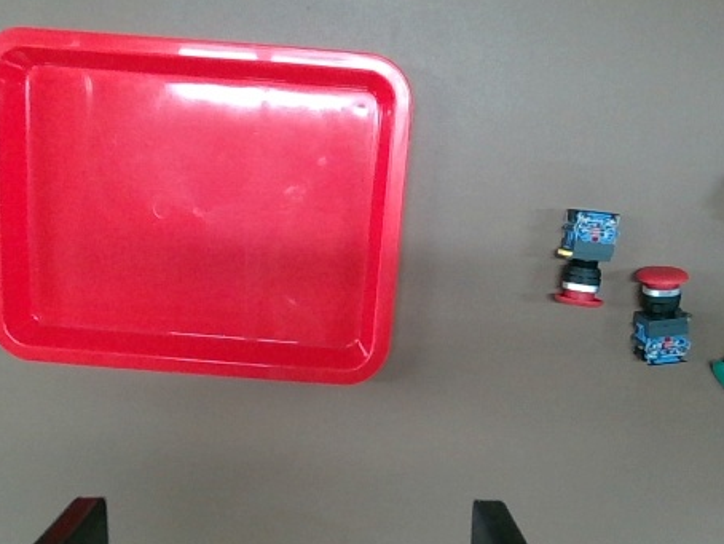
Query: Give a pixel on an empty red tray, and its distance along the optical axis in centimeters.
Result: 196,353, 51.9 cm
